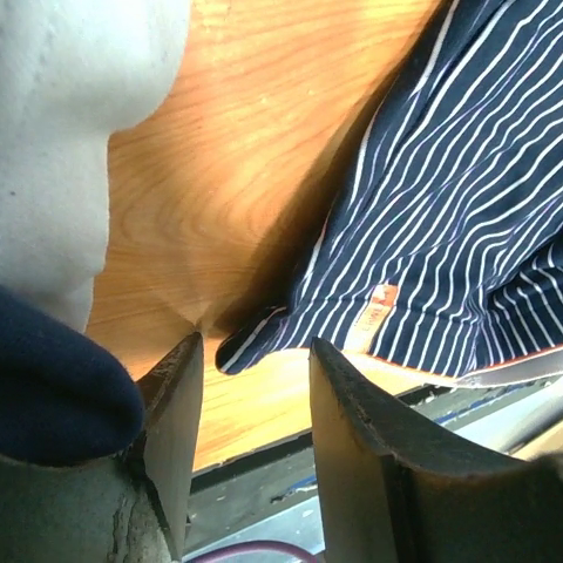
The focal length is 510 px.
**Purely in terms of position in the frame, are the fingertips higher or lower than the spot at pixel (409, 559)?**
higher

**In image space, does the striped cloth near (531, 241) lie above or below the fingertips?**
above

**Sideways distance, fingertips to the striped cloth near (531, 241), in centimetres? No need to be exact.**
right 10 centimetres

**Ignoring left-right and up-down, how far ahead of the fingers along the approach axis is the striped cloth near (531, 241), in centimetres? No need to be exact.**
4 centimetres

